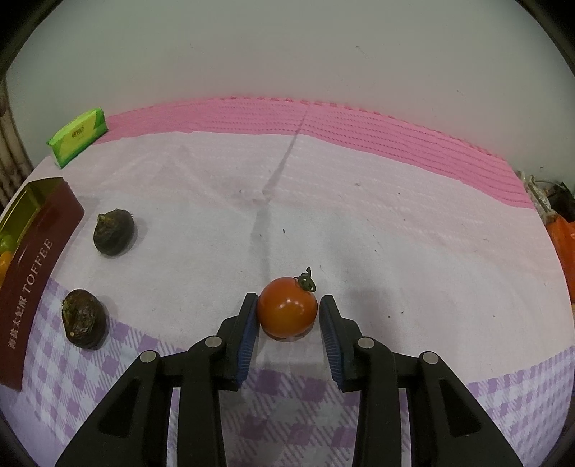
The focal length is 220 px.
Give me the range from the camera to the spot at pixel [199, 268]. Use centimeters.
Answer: 14.1
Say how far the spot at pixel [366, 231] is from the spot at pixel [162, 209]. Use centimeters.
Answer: 17.3
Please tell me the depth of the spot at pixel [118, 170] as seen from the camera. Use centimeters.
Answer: 21.0
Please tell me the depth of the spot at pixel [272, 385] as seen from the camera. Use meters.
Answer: 0.099
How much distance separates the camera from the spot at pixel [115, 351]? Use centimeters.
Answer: 9.8
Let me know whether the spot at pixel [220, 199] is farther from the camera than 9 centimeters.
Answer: yes
